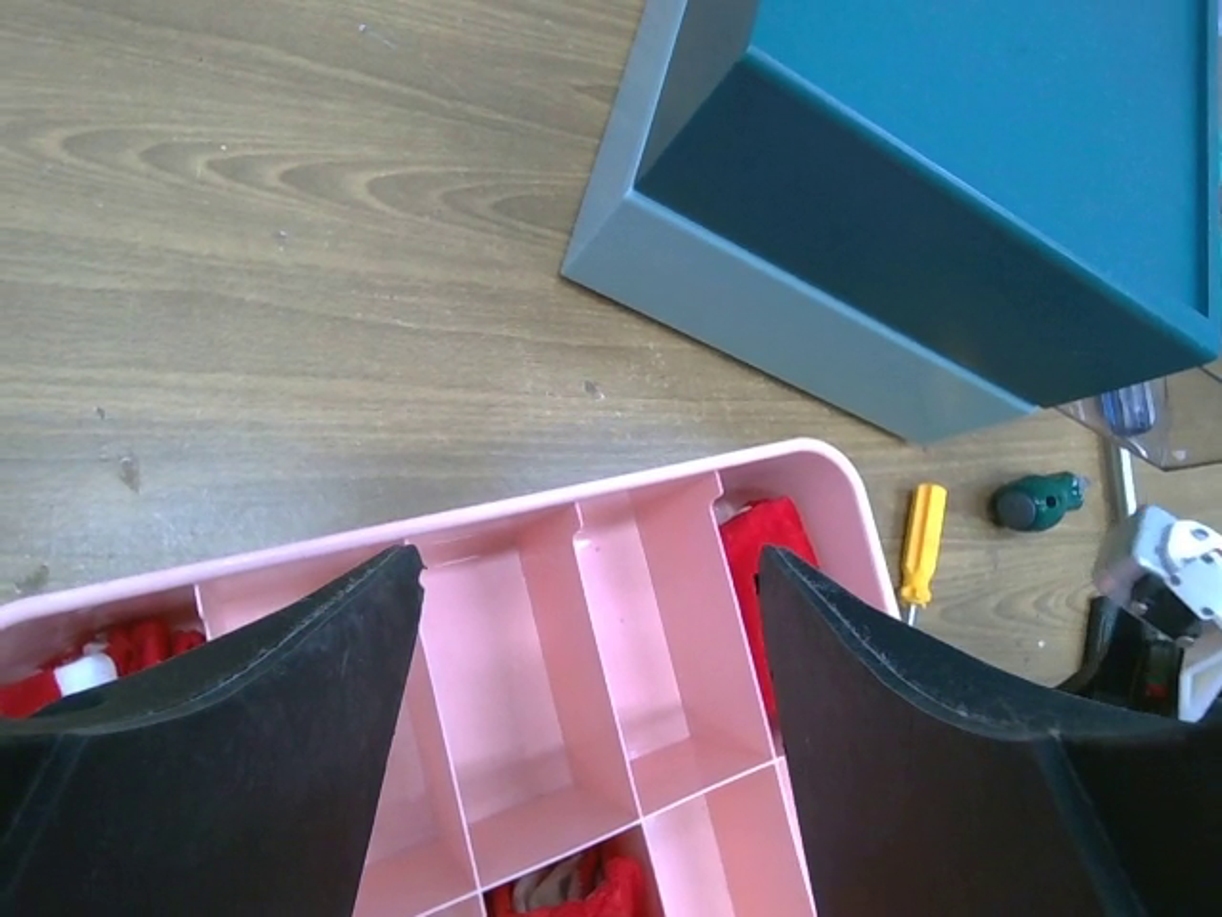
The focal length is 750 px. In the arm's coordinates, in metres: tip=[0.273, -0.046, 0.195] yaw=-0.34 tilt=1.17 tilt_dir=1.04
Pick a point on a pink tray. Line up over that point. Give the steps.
Pink tray: at (583, 707)
Going straight down, the gripper lands at: (420, 612)
Gap right in the picture ≈ 0.058 m
Gap up in the picture ≈ -0.037 m
Picture right, in the arm's axes = (cos(yaw), sin(yaw)) = (cos(-0.34), sin(-0.34)) = (0.943, -0.333)
Picture up, in the arm's axes = (-sin(yaw), cos(yaw)) = (0.333, 0.943)
Move = gap right × picture right + gap up × picture up = 0.058 × (0.943, -0.333) + (-0.037) × (0.333, 0.943) = (0.042, -0.054) m
Goal = tip + move = (0.273, -0.046) + (0.042, -0.054) = (0.315, -0.100) m
Distance to move = √(0.042² + (-0.054)²) = 0.068 m
Lined up already (within 0.02 m)? 0.068 ≥ 0.02, so no
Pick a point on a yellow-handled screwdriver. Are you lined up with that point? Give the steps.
Yellow-handled screwdriver: at (927, 514)
Going straight down, the gripper lands at: (420, 612)
Gap right in the picture ≈ 0.267 m
Gap up in the picture ≈ 0.058 m
Picture right, in the arm's axes = (cos(yaw), sin(yaw)) = (cos(-0.34), sin(-0.34)) = (0.943, -0.333)
Picture up, in the arm's axes = (-sin(yaw), cos(yaw)) = (0.333, 0.943)
Move = gap right × picture right + gap up × picture up = 0.267 × (0.943, -0.333) + 0.058 × (0.333, 0.943) = (0.271, -0.034) m
Goal = tip + move = (0.273, -0.046) + (0.271, -0.034) = (0.544, -0.080) m
Distance to move = √(0.271² + (-0.034)²) = 0.273 m
Lined up (within 0.02 m)? 0.273 ≥ 0.02, so no
